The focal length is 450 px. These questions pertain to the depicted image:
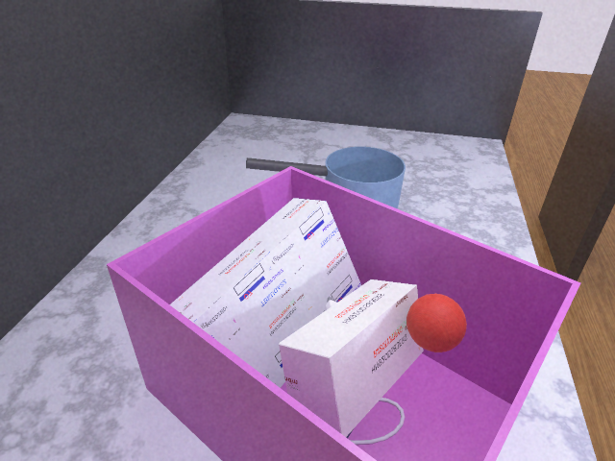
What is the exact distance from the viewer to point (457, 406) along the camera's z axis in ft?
1.927

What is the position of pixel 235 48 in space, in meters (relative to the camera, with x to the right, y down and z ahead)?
(-0.211, -0.536, 1.314)

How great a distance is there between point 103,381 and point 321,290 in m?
0.331

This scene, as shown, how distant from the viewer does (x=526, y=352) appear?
539 mm

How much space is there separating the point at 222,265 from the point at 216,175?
2.037 ft

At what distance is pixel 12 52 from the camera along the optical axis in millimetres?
622

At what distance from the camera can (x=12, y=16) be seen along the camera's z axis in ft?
2.015

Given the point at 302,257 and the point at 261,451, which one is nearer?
the point at 261,451

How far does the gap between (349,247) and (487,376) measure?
0.255 metres

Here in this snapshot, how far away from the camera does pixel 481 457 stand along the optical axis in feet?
1.748

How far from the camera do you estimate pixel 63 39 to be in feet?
2.325

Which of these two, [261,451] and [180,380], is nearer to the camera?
[261,451]

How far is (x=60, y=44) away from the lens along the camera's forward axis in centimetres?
70.3

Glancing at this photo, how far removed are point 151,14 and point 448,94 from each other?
792 mm

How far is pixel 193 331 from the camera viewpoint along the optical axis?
1.327 ft

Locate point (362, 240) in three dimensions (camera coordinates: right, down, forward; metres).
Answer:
(0.078, 0.014, 0.632)

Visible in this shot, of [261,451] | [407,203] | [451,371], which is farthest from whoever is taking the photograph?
[407,203]
